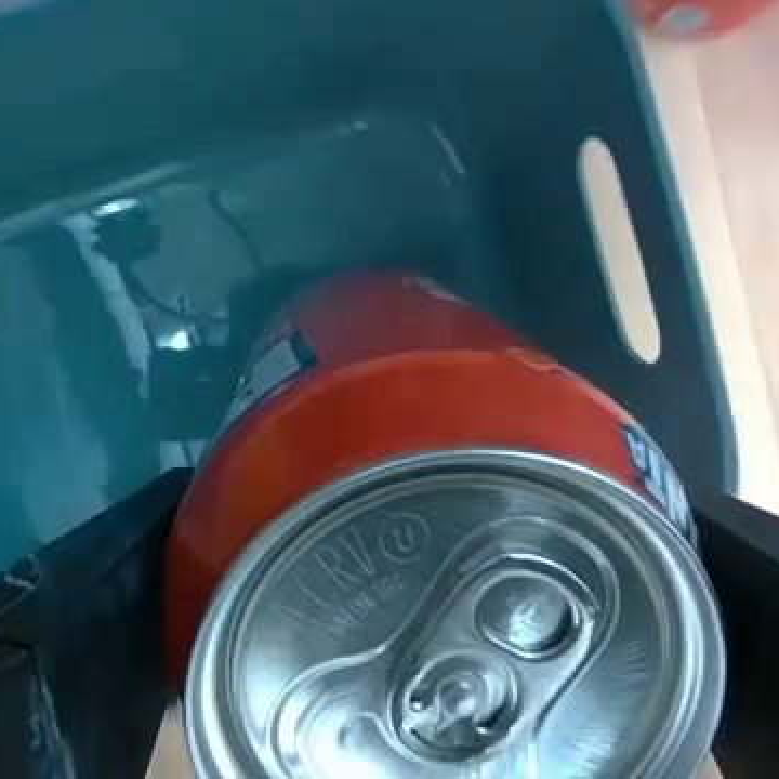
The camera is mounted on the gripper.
- How far does the red soda can at 412,539 sit to either side of the jaws?
- 6 millimetres left.
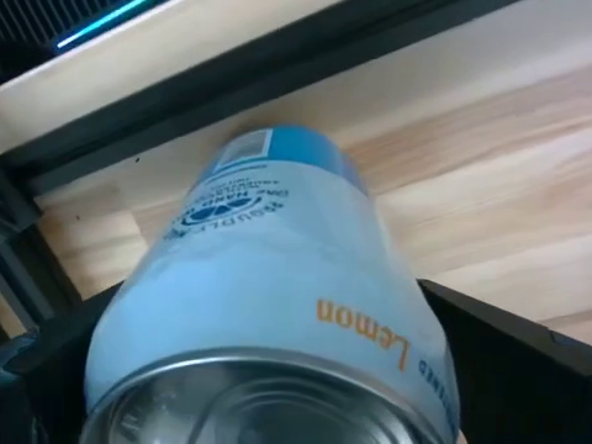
- How far does the pale blue can at 264,307 sit to either side of the jaws?
- 7 millimetres left.
